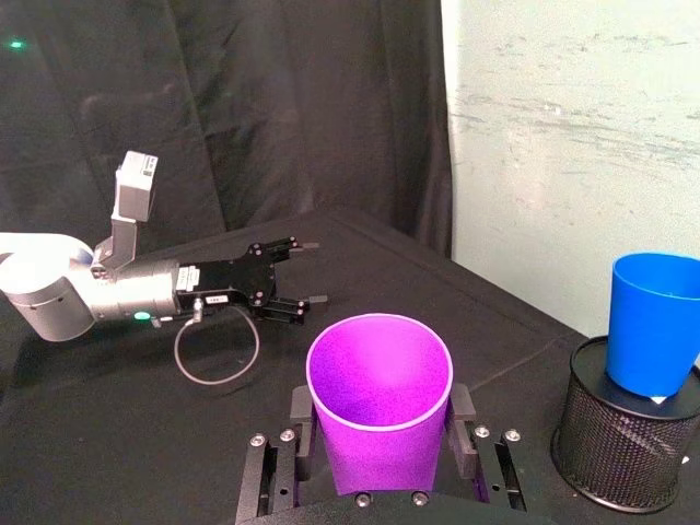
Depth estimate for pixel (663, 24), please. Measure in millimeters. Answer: 560
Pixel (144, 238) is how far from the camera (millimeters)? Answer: 805
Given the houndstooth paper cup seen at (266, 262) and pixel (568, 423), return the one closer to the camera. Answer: not found
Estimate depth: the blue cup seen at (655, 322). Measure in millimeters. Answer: 253
